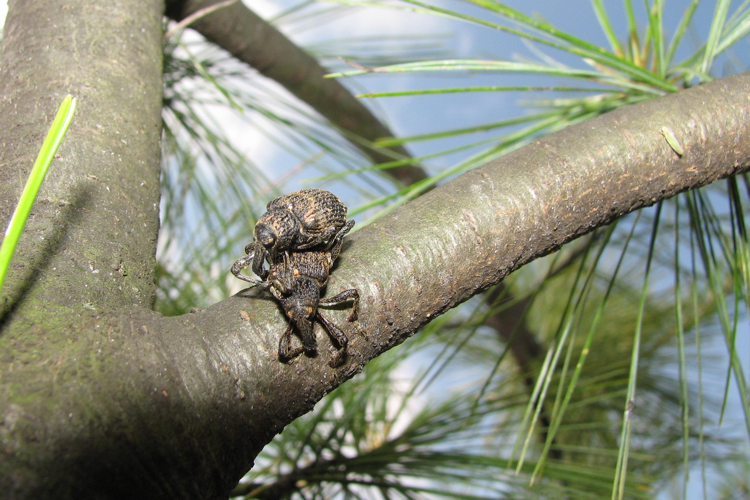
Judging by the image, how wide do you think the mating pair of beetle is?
Approximately 0.4 inches.
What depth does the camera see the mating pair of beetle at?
It's about 2.4 inches away.
